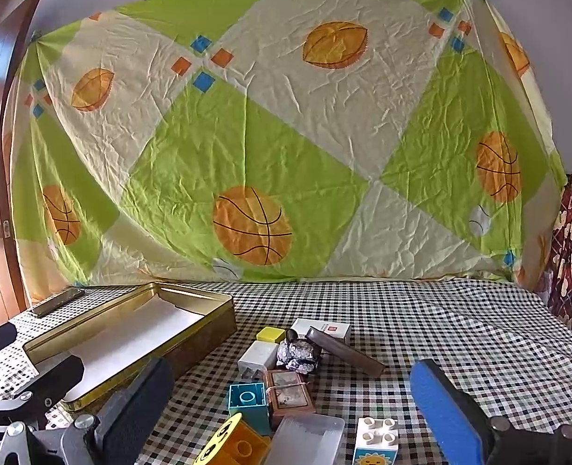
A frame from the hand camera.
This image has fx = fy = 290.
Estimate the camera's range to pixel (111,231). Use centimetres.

59.7

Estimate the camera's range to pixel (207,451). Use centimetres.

15.5

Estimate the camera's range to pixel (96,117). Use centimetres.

53.2

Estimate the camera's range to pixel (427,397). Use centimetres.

8.3

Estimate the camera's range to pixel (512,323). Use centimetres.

34.8

